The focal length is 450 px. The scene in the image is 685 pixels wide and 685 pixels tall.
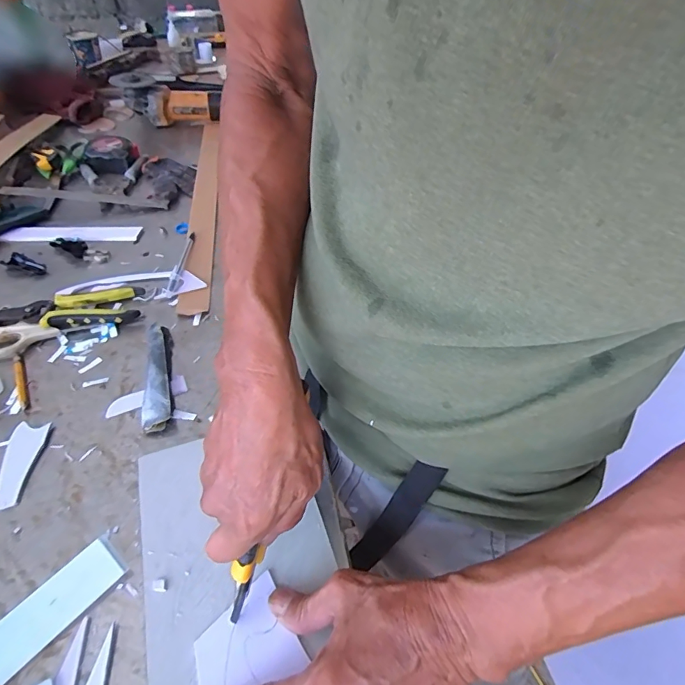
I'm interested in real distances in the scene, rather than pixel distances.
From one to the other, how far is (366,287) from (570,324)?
108mm

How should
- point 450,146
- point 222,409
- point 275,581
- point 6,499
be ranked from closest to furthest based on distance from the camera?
point 450,146
point 222,409
point 275,581
point 6,499

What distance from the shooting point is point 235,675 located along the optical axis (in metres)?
0.30

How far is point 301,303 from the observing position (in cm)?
32.3

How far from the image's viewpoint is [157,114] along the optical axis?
0.95m

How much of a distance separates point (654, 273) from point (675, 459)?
139 millimetres

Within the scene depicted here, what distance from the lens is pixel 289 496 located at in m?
0.28

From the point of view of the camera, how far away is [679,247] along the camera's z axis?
0.15 m

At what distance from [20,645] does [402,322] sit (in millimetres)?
336

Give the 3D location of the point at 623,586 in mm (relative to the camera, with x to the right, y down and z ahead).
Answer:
(145, 126, 233)

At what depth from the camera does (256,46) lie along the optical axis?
11.60 inches

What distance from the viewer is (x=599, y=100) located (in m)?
0.14

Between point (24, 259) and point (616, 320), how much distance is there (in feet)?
2.31

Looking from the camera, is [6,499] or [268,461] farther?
[6,499]

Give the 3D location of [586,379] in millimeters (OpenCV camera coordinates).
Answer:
(131, 19, 238)

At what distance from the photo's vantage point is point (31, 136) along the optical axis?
86.1 cm

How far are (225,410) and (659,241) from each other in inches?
9.16

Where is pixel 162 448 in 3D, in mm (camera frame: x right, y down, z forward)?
(-165, 98, 417)

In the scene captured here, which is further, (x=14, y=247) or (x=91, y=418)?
(x=14, y=247)

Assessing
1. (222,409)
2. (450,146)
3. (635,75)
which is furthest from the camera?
(222,409)

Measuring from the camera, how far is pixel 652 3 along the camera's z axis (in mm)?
119

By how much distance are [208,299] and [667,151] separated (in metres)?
0.51

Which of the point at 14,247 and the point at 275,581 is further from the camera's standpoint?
the point at 14,247
